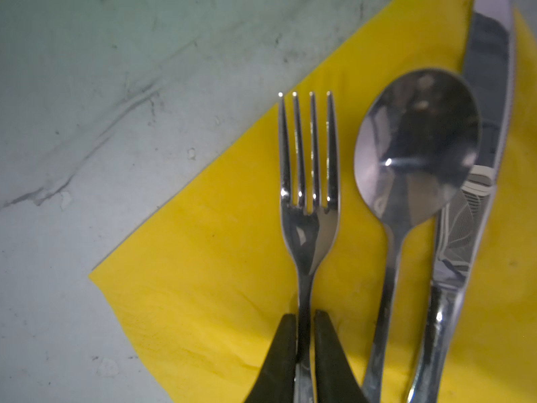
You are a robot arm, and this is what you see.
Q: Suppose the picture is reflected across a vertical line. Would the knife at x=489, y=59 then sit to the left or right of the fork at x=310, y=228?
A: Left
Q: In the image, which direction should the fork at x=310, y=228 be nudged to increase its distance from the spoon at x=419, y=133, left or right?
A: Left
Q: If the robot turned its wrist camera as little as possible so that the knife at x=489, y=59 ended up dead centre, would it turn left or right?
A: Right
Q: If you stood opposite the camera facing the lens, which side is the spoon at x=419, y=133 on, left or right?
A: Left
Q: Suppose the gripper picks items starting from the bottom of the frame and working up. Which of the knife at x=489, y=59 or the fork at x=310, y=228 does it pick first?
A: The fork
